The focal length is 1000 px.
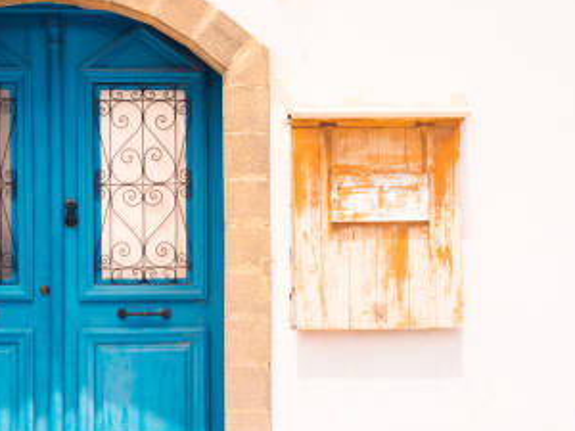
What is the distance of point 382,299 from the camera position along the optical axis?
417cm

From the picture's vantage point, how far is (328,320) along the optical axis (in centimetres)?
416

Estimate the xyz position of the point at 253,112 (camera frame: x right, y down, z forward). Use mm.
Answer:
(-142, -434, 4219)

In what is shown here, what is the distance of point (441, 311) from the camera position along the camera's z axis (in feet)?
13.7

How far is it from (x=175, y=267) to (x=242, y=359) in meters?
0.60

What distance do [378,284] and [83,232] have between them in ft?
4.42

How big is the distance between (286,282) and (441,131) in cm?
91

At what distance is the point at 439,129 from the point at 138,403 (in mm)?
1794

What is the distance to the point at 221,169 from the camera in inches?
178

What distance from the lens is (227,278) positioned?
13.7 ft

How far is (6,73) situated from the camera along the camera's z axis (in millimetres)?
4482

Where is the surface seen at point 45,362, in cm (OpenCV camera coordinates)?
(-108, 66, 442)

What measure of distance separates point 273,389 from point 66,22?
1.89m

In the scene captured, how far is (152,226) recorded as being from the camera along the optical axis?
14.8 feet

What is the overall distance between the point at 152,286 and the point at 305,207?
0.83 metres

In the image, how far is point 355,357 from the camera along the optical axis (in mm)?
4224

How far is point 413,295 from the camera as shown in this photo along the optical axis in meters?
4.18

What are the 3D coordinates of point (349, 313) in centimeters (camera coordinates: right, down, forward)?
(26, 41, 416)
